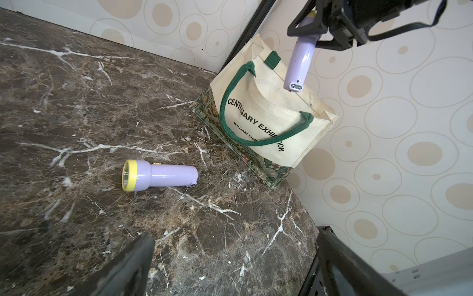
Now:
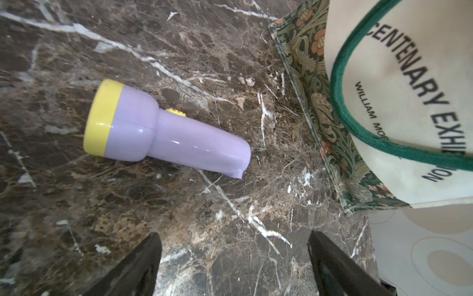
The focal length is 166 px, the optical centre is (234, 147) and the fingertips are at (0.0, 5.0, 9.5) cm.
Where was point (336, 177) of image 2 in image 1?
[258, 171]
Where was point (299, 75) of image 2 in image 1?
[215, 125]
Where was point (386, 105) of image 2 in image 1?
[246, 127]
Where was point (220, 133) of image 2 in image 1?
[179, 166]
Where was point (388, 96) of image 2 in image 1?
[244, 124]
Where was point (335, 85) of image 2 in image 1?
[224, 127]
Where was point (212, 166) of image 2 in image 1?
[180, 182]
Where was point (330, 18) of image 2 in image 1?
[214, 99]
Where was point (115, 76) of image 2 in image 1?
[122, 160]
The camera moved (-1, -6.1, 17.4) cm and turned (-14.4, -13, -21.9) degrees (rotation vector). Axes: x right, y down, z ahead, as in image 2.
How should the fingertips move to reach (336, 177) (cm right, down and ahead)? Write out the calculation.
In image 1: (258, 171)
Lens distortion: small
With the camera's turn undone = (258, 171) rotated by (14.4, 13, 21.9) degrees = (294, 145)
Shift in x = 294 - 336 = -42 px
Pixels from centre = 294 - 234 = 60 px
Depth = (focal length × move right - pixels from centre × move ahead) / shift = (166 × (-1) - 60 × 17.4) / (-42) = (-166 - 1044) / (-42) = -1210 / (-42) = 28.8 cm
Right of the camera ≈ 17.9 cm
Down from the camera ≈ 4.9 cm
From the fingertips = (right, down, depth) - fingertips = (17.9, 4.9, 28.8) - (0.0, 5.0, 9.5) = (17.9, -0.1, 19.3) cm
Would the fingertips close on that exact spot? no
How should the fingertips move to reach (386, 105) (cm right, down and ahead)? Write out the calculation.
In image 1: (246, 127)
Lens distortion: small
With the camera's turn undone = (246, 127) rotated by (14.4, 13, 21.9) degrees = (302, 96)
Shift in x = 302 - 386 = -84 px
Pixels from centre = 302 - 234 = 68 px
Depth = (focal length × move right - pixels from centre × move ahead) / shift = (166 × (-1) - 68 × 17.4) / (-84) = (-166 - 1183.2) / (-84) = -1349.2 / (-84) = 16.1 cm
Right of the camera ≈ 14.9 cm
Down from the camera ≈ -3.9 cm
From the fingertips = (right, down, depth) - fingertips = (14.9, -3.9, 16.1) - (0.0, 5.0, 9.5) = (14.9, -8.9, 6.6) cm
Would the fingertips close on that exact spot? no
